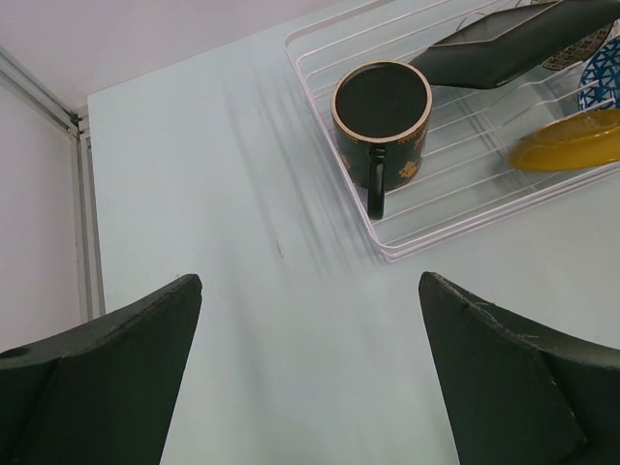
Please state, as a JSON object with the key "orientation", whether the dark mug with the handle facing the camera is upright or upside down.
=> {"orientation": "upright"}
Please report the distance between the lens and the point at <381, 121>. Reply in plain English.
=> From the lens, the point at <381, 121> is about 38.5 cm away.
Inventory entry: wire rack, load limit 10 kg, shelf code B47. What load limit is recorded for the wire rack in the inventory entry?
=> The recorded load limit is 10 kg.
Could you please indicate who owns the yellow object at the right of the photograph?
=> The owner of the yellow object cannot be determined from the photograph.
If I'm looking through this camera, how far away is the rack at <436, 231>? Reply in plain English.
=> The rack at <436, 231> is at a depth of 45.8 cm.
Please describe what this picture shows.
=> The picture shows a pale surface with a wire rack holding a dark mug, a yellow object and several other items, with two dark gripper fingers visible at the lower edge.
